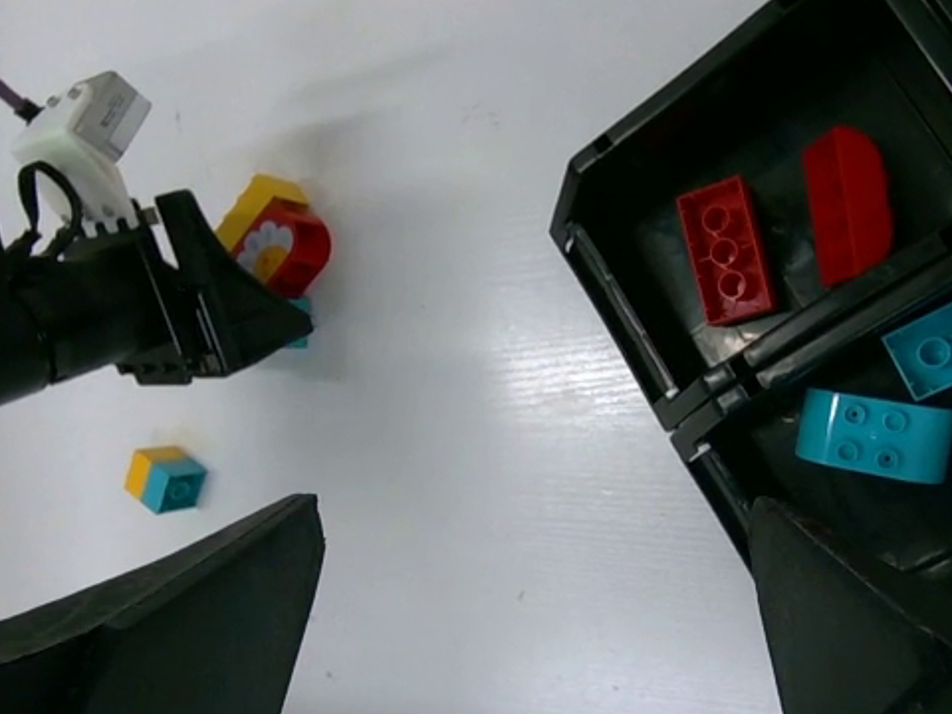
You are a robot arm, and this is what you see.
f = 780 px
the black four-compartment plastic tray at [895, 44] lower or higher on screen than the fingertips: Higher.
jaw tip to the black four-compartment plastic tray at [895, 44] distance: 27 centimetres.
